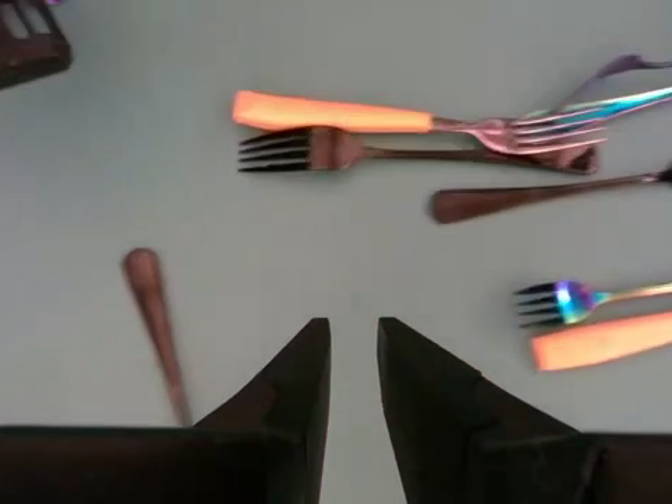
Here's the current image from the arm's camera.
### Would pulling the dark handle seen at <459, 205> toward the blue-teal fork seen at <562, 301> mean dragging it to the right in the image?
Yes.

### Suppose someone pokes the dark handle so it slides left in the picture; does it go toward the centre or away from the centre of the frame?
Toward the centre.

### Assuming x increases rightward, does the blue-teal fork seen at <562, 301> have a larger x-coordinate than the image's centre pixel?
Yes.

